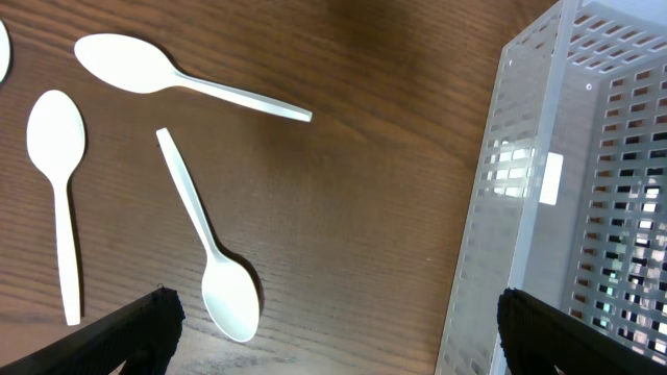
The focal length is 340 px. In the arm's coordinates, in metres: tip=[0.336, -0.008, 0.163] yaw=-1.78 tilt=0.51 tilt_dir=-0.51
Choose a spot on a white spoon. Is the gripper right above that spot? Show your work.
White spoon: pixel (56, 131)
Going straight down, the gripper lands at: (297, 237)
Gap right in the picture: about -0.176 m
Gap up in the picture: about 0.078 m
Picture right, in the arm's axes = (cos(yaw), sin(yaw)) = (cos(-1.78), sin(-1.78)) = (-0.208, -0.978)
Picture up, in the arm's axes = (-sin(yaw), cos(yaw)) = (0.978, -0.208)
Move = gap right * picture right + gap up * picture up = -0.176 * (-0.208, -0.978) + 0.078 * (0.978, -0.208) = (0.113, 0.156) m
Goal = tip + move = (0.336, -0.008) + (0.113, 0.156) = (0.449, 0.148) m
Distance to move = sqrt(0.113^2 + 0.156^2) = 0.193 m
Lined up (within 0.02 m)? 0.193 >= 0.02, so no
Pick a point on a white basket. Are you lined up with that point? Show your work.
White basket: pixel (575, 144)
Going straight down, the gripper lands at: (297, 237)
Gap right in the picture: about 0.248 m
Gap up in the picture: about 0.083 m
Picture right, in the arm's axes = (cos(yaw), sin(yaw)) = (cos(-1.78), sin(-1.78)) = (-0.208, -0.978)
Picture up, in the arm's axes = (-sin(yaw), cos(yaw)) = (0.978, -0.208)
Move = gap right * picture right + gap up * picture up = 0.248 * (-0.208, -0.978) + 0.083 * (0.978, -0.208) = (0.030, -0.260) m
Goal = tip + move = (0.336, -0.008) + (0.030, -0.260) = (0.366, -0.268) m
Distance to move = sqrt(0.030^2 + (-0.260)^2) = 0.262 m
Lined up (within 0.02 m)? 0.262 >= 0.02, so no
